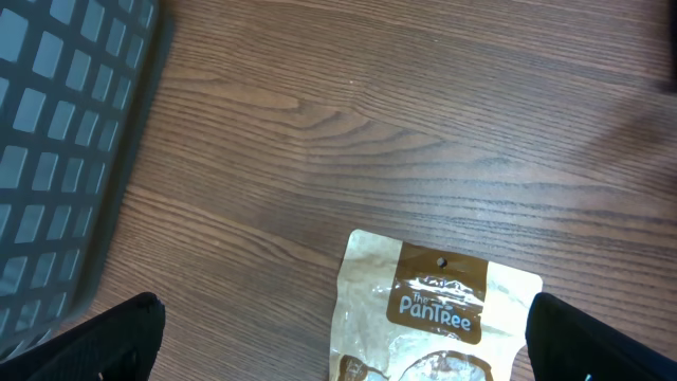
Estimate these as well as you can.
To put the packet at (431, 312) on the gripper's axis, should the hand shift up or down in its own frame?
down
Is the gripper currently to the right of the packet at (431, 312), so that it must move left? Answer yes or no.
no
